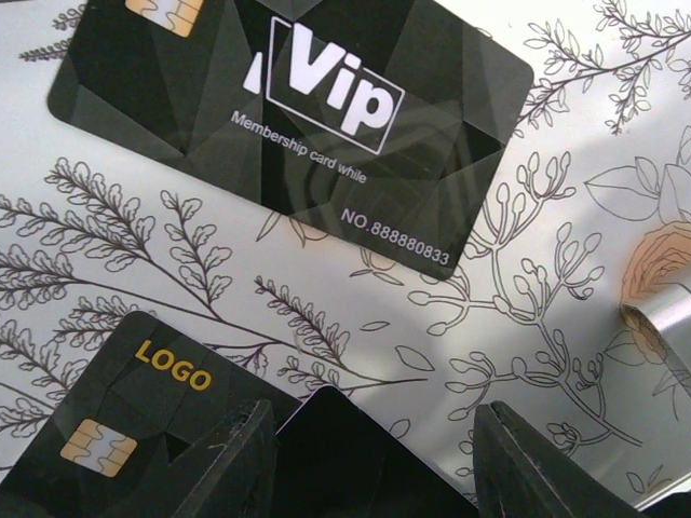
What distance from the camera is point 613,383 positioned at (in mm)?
126

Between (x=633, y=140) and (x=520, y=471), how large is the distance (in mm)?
94

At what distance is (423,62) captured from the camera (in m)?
0.098

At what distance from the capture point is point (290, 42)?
0.091 metres

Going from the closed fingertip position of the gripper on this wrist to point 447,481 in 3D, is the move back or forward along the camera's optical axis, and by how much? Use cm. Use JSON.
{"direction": "forward", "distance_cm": 2.0}

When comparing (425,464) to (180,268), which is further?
(425,464)

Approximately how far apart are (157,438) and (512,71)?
109 mm

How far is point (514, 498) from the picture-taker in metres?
0.069

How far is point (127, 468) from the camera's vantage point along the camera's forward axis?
0.307 ft

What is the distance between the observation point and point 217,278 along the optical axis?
0.306ft

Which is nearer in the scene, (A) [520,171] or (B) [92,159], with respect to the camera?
(B) [92,159]

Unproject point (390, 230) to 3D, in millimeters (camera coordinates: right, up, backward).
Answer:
(10, 6, -101)

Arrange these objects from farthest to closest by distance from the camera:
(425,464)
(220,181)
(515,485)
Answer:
(425,464), (220,181), (515,485)

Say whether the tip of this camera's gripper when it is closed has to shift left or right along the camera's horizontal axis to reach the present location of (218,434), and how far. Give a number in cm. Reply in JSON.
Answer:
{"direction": "left", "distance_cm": 2.7}

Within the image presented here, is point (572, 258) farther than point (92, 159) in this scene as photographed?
Yes

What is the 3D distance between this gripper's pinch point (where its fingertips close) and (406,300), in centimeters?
2.8

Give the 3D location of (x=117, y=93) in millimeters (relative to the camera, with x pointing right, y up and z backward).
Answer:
(-40, 29, -84)

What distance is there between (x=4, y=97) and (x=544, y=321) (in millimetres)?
121

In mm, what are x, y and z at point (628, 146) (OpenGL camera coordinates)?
(73, 29, -117)

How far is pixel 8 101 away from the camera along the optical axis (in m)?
0.080

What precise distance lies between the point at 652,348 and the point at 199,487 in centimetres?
12.4

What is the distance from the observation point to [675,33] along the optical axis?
4.56 inches

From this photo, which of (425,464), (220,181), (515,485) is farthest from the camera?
(425,464)

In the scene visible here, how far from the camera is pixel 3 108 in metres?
0.080

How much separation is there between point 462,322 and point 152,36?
3.42 inches

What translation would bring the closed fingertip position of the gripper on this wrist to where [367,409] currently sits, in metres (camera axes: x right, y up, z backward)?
(-0.001, 0.000, -0.011)

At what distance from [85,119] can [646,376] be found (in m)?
0.152
